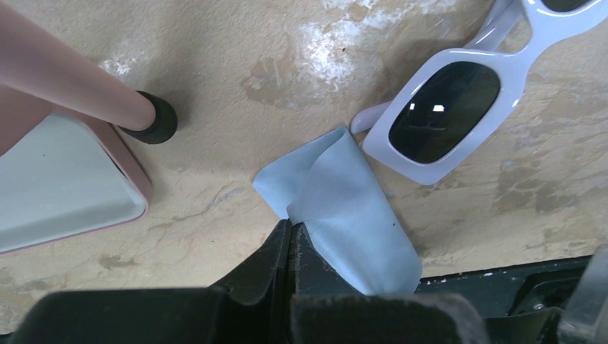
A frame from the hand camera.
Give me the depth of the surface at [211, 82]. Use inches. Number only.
5.3
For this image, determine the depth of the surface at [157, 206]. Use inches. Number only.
6.9
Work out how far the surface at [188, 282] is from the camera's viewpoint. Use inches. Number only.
8.9
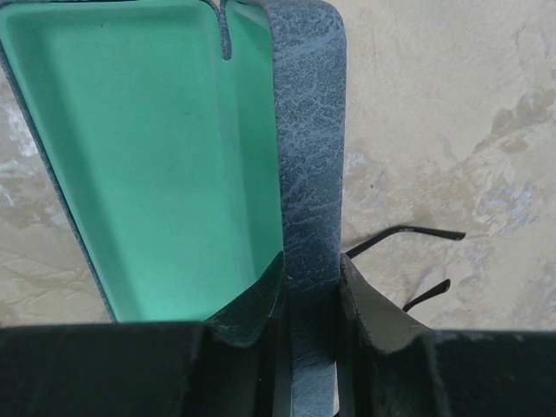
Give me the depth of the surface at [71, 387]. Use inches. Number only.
1.3
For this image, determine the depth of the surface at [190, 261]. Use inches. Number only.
8.0
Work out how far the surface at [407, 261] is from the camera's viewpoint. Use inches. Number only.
10.8
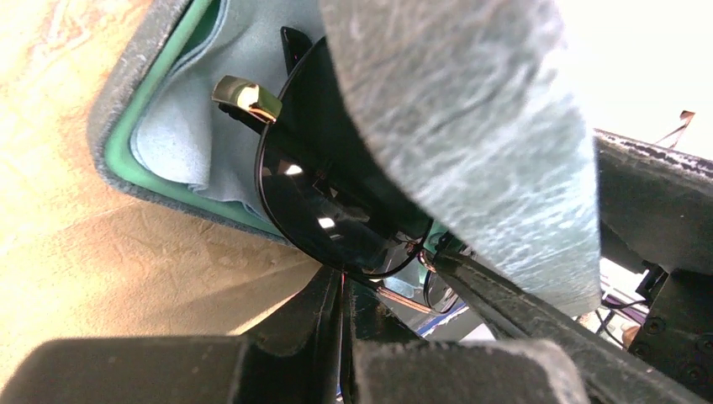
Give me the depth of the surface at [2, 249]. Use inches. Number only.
3.0
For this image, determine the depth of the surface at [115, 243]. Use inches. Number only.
3.5
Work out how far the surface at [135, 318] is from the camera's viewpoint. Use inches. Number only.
4.1
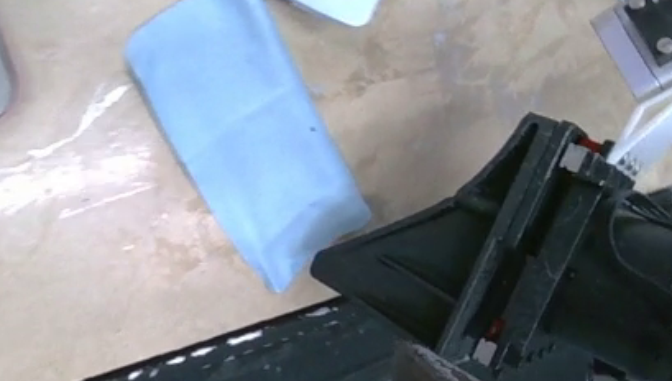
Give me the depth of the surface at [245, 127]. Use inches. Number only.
12.3
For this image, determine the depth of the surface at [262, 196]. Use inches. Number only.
12.9
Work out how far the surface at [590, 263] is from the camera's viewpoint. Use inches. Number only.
10.9
